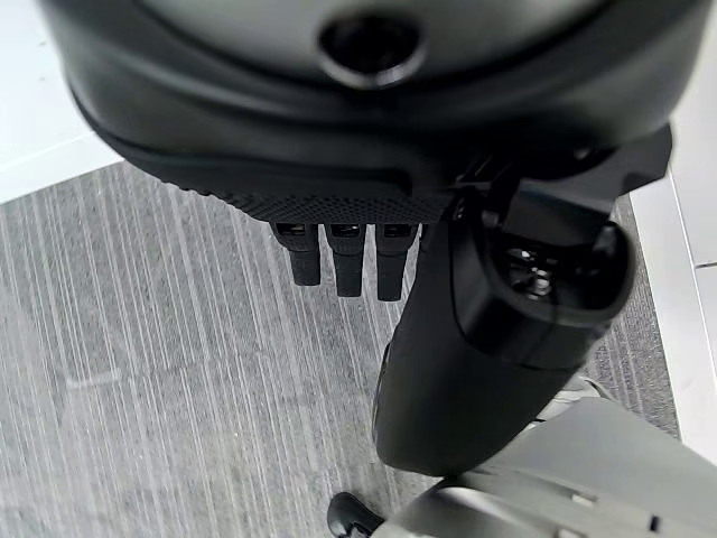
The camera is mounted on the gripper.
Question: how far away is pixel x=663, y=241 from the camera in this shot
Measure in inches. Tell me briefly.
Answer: In this image, the depth of pixel x=663, y=241 is roughly 16.9 in.

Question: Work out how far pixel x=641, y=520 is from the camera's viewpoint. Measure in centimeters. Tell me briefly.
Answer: Looking through the camera, pixel x=641, y=520 is about 9.9 cm away.

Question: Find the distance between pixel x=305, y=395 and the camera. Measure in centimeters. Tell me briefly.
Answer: Pixel x=305, y=395 lies at roughly 58.8 cm from the camera.

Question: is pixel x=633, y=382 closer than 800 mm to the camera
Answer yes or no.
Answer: Yes

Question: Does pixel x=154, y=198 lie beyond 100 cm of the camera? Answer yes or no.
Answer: No

